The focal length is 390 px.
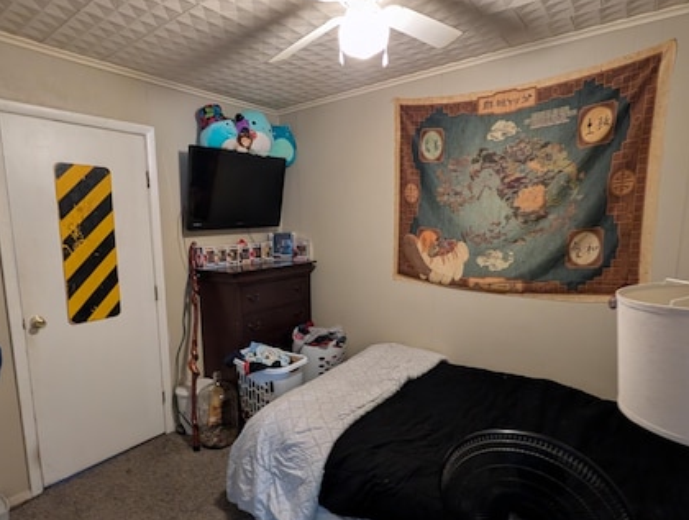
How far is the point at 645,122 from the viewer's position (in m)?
2.02

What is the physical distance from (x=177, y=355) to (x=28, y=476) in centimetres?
103

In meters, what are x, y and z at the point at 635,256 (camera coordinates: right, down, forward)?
(1.42, -0.01, 2.07)

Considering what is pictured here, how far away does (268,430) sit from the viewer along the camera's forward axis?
1689 millimetres

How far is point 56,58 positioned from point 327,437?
7.80ft

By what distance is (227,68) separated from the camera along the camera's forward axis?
234cm

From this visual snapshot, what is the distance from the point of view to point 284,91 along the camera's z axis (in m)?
2.82

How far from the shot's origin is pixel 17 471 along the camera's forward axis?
1890mm

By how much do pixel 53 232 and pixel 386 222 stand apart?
2.05m

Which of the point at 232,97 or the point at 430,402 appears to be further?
the point at 232,97

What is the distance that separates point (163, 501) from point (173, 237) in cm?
160

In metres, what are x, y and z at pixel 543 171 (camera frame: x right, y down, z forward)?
(1.06, -0.47, 2.25)

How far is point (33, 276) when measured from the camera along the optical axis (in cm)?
194

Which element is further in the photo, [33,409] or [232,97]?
[232,97]

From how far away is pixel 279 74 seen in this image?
2.49 metres

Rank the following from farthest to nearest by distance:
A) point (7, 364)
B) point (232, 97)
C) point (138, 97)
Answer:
point (232, 97) > point (138, 97) > point (7, 364)

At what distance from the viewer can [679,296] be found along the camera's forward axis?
101 centimetres

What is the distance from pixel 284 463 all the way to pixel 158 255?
161 cm

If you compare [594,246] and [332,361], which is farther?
[332,361]

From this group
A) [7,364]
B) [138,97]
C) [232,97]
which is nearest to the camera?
[7,364]

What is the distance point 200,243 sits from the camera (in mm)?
2770

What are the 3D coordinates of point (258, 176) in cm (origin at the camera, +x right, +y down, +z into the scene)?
(-67, -61, 289)

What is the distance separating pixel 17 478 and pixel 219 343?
1.29 m
